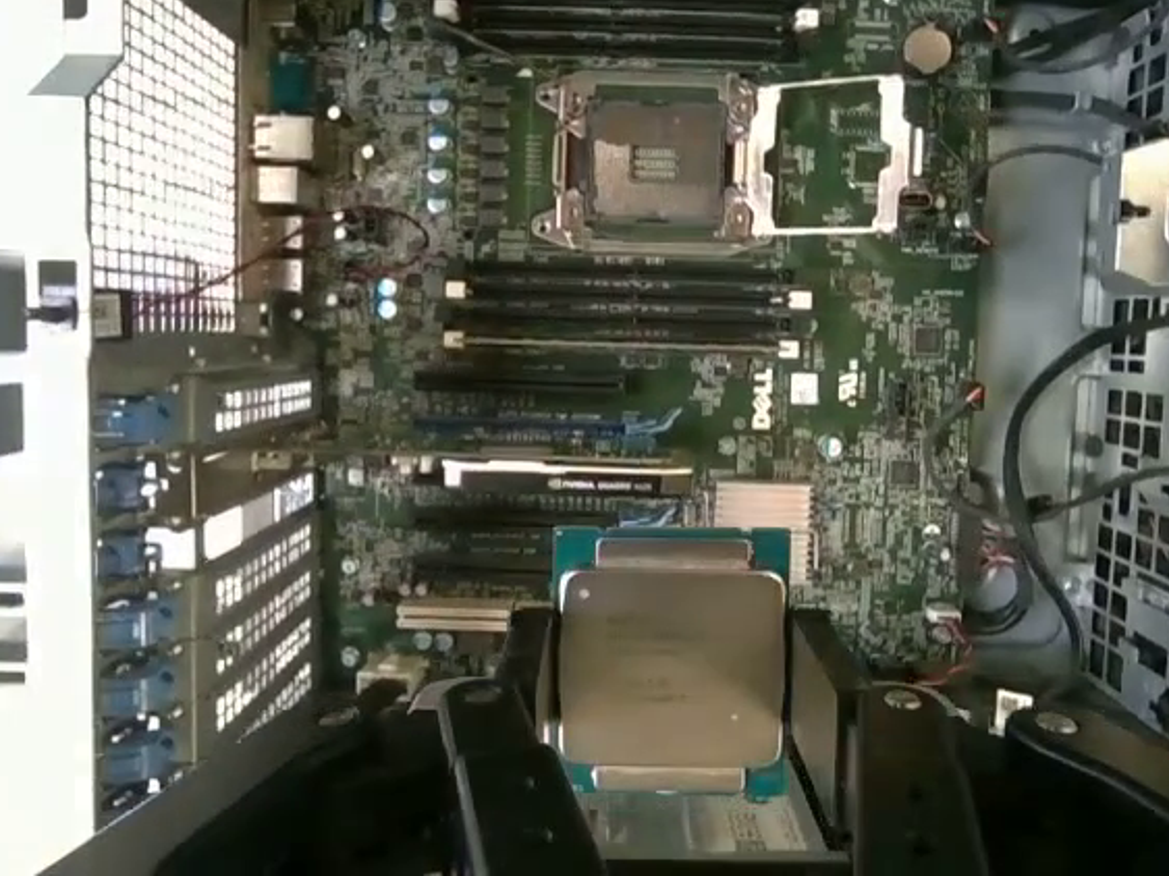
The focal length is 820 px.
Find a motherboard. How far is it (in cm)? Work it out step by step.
Location: (640, 275)
Endpoints: (307, 310), (974, 318)
Size in the image = √((974 − 307)² + (318 − 310)²) = 667 px
Real size ≈ 29.1 cm
Depth = focal length × real size ÷ size in the image = 820 × 29.1 ÷ 667 = 35.8 cm
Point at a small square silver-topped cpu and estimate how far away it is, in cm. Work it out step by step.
Location: (673, 657)
Endpoints: (669, 768), (673, 571)
Size in the image = √((673 − 669)² + (768 − 571)²) = 197 px
Real size ≈ 3.8 cm
Depth = focal length × real size ÷ size in the image = 820 × 3.8 ÷ 197 = 15.8 cm
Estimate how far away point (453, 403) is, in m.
0.360
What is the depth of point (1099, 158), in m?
0.365
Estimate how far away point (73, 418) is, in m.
0.209
